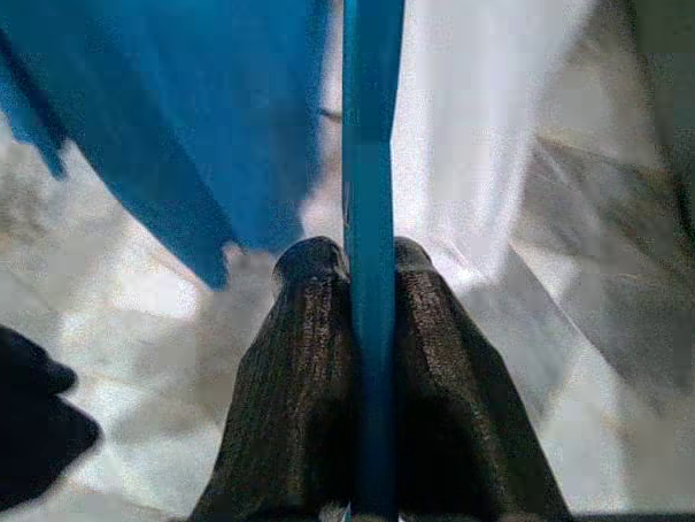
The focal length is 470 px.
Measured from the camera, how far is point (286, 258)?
8.8cm

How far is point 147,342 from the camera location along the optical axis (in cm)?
79.9

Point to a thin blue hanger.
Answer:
[372, 107]

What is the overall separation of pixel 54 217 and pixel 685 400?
1184 mm

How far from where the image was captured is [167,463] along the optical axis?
70.3 centimetres

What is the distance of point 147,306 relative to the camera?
83.0cm

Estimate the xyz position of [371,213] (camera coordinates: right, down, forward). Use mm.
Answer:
(4, -7, 73)

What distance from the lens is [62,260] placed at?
34.52 inches

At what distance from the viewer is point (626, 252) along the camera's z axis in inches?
34.52

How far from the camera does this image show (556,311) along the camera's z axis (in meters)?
0.82

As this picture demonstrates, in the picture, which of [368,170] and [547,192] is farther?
[547,192]

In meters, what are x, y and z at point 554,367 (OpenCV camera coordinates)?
(0.338, 0.174, 0.772)

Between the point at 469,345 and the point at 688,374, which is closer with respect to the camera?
the point at 469,345

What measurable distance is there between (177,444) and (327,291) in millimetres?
747

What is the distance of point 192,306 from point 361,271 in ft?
2.67

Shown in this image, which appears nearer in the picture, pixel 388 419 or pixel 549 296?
pixel 388 419

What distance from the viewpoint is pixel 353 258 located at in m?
0.07

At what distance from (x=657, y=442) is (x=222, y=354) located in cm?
69.8
